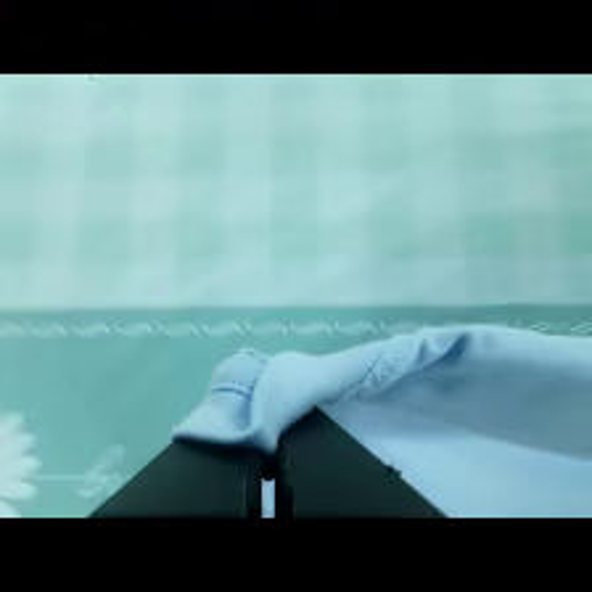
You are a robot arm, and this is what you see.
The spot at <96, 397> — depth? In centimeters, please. 49.3 cm
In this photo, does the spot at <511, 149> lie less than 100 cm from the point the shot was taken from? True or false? True
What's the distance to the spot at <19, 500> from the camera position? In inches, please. 19.1 in
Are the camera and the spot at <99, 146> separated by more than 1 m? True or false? False
